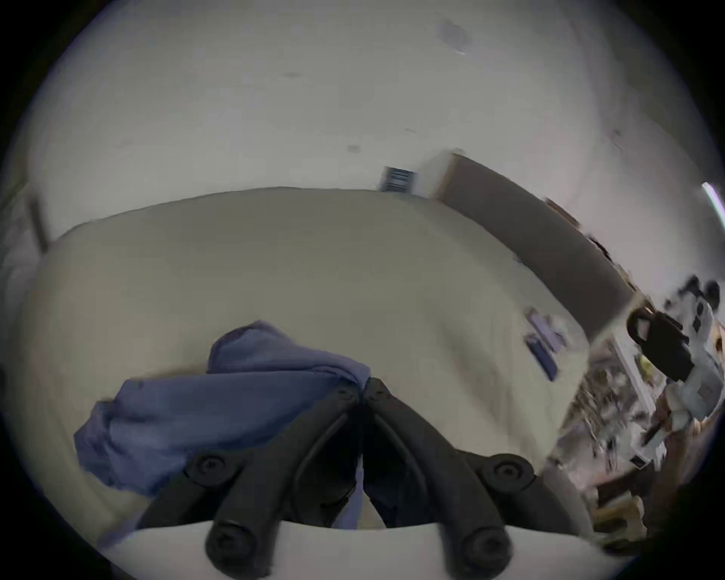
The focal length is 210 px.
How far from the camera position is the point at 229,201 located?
589 millimetres

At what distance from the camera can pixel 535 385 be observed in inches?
14.26

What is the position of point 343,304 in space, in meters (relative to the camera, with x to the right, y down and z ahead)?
(-0.037, 0.025, 0.391)

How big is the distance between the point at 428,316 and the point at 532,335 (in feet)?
1.15

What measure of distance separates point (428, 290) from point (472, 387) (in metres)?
0.24

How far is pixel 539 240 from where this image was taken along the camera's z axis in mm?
673

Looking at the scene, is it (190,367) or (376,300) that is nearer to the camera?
(190,367)

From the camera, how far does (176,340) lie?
0.24m

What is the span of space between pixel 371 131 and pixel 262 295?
87.3 centimetres

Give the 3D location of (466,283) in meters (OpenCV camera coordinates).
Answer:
(0.292, -0.022, 0.561)

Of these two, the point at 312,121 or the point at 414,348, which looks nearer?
the point at 414,348

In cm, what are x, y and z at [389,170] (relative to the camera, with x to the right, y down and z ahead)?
(13.4, -61.9, 98.6)

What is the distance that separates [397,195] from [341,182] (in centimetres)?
28.7

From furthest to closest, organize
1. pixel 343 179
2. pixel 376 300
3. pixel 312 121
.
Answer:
pixel 343 179 → pixel 312 121 → pixel 376 300

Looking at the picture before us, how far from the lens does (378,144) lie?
0.85 metres

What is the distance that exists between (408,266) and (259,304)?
369 mm

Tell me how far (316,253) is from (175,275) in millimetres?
318

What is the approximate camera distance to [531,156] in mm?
1132

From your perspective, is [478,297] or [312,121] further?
[312,121]

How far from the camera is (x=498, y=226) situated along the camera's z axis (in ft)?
2.70

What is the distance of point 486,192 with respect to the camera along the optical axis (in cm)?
84.7

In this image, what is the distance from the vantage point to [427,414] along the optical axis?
0.28 meters

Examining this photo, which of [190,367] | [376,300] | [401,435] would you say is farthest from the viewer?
[376,300]
